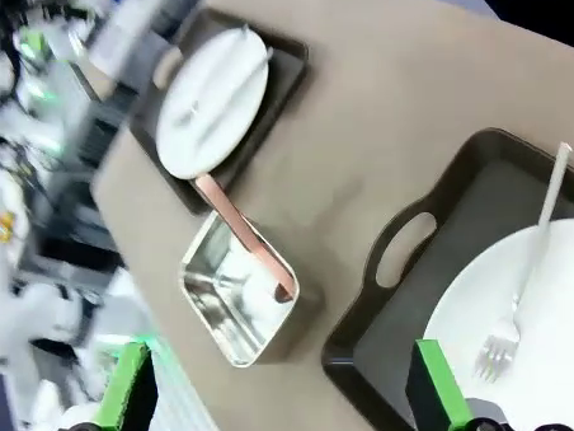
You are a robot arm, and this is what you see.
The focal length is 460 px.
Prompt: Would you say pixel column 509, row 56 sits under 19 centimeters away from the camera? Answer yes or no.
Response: no

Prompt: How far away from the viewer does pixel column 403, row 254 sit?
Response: 44.4 centimeters

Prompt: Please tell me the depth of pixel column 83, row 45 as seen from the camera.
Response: 191.5 centimeters

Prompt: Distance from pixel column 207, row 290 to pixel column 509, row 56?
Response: 45.8 centimeters

